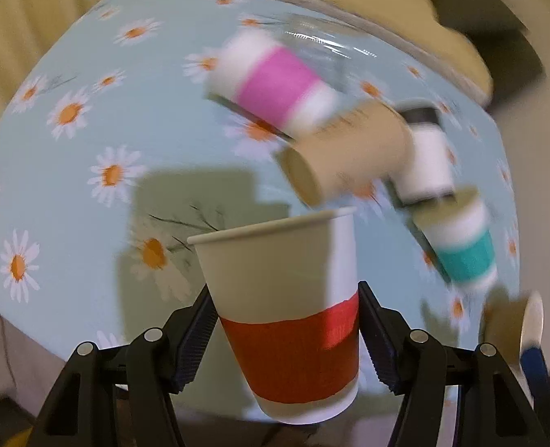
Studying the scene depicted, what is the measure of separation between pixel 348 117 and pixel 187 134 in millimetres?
145

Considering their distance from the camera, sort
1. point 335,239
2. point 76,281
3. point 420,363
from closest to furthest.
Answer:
point 420,363, point 335,239, point 76,281

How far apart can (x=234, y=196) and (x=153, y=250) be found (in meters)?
0.082

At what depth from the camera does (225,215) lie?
20.6cm

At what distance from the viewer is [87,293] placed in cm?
16.5

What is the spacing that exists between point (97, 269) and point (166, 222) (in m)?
0.076

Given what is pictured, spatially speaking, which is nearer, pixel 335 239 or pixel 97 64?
pixel 335 239

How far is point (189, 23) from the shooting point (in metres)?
0.250

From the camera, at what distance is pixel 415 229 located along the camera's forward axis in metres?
0.250

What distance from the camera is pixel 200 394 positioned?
0.161 metres

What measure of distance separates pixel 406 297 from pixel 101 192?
0.313m

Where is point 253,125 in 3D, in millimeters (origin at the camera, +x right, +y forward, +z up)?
(-21, 231, 95)

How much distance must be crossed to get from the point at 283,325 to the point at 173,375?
4.4 centimetres

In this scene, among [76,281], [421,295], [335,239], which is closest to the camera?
[335,239]

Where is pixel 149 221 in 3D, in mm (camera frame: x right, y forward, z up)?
(-105, 191, 1)

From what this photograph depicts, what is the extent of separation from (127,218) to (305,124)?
17.2cm

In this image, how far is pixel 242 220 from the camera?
20.8 cm

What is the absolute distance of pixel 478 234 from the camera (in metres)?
0.191

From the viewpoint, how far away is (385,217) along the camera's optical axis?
24.6cm

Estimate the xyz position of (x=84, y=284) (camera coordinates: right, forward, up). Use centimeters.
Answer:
(-16.5, 16.6, -5.3)

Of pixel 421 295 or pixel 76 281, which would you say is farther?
pixel 421 295

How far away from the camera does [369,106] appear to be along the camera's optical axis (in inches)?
7.75

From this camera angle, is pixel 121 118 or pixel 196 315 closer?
pixel 196 315
